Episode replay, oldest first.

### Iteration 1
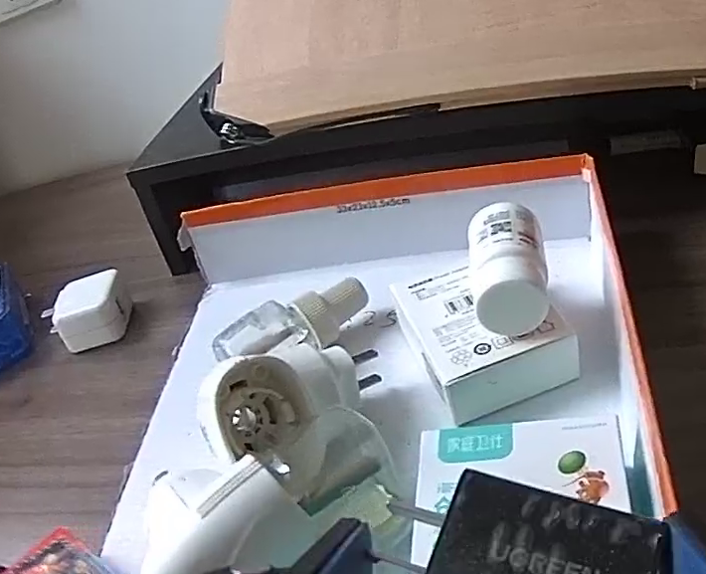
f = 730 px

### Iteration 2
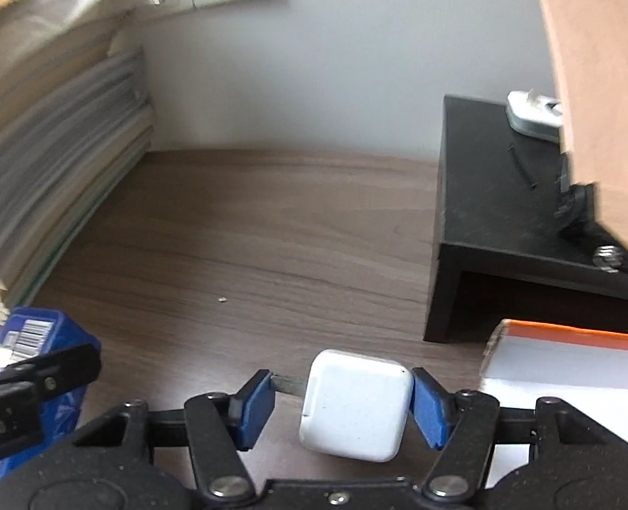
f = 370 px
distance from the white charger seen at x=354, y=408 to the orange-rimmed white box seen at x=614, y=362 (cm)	14.4
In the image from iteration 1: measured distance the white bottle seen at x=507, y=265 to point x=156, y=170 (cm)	23.1
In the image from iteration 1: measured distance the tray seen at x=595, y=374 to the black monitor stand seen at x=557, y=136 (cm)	15.4
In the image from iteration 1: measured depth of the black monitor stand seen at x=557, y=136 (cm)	39.0
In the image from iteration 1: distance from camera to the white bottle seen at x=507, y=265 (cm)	28.0
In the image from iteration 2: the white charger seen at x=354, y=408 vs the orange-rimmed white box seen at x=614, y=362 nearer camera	white charger
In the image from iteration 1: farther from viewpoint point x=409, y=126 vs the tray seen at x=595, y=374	point x=409, y=126
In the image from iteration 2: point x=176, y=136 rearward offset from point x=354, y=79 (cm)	10.2
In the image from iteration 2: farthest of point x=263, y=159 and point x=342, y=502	point x=263, y=159
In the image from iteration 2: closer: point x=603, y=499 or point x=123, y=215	point x=603, y=499
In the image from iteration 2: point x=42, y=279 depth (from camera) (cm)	27.6
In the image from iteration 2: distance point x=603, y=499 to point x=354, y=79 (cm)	35.1
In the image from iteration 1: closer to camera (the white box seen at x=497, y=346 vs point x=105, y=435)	white box seen at x=497, y=346
